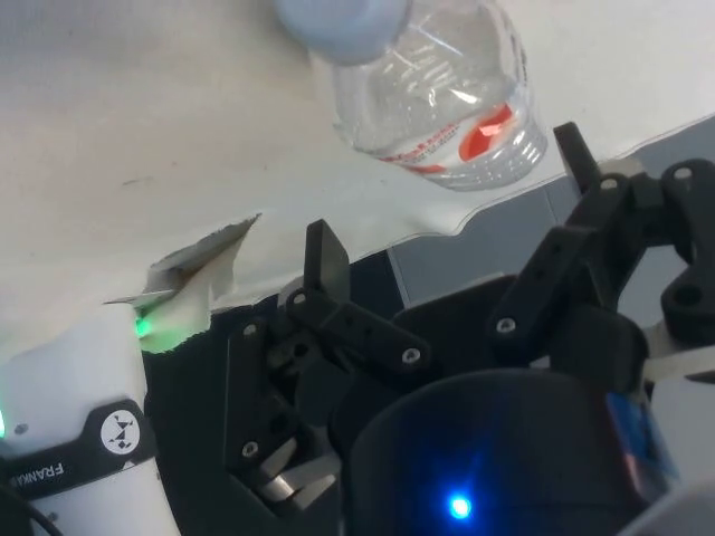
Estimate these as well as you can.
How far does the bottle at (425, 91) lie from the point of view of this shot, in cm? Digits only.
20.6
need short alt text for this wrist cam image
Open black gripper near a plastic bottle
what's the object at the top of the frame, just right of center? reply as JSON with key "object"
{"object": "clear plastic bottle"}
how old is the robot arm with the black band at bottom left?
Can't tell the arm's age from a photo.
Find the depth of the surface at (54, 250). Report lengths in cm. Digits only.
44.5
